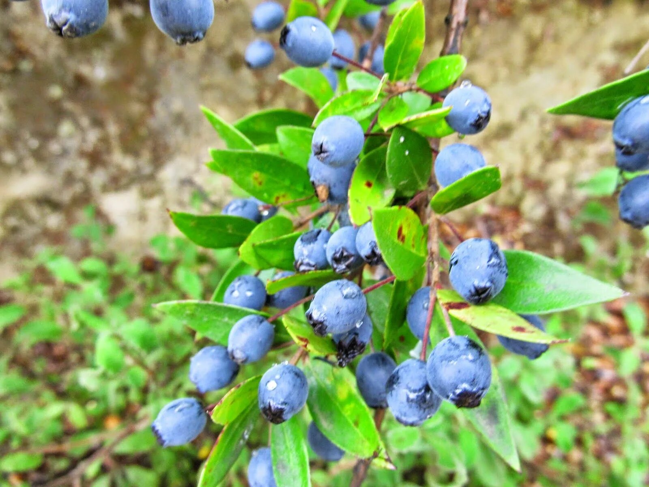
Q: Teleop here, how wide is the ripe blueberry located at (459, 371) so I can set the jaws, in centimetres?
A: It's about 0.9 centimetres across.
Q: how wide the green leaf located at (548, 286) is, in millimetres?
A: About 8 millimetres, judging by the image.
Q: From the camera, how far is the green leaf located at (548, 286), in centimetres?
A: It's roughly 9.7 centimetres from the lens.
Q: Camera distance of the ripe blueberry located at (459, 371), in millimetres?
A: I'd estimate 90 millimetres.
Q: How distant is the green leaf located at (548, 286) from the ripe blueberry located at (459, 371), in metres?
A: It comes to 0.020 metres.
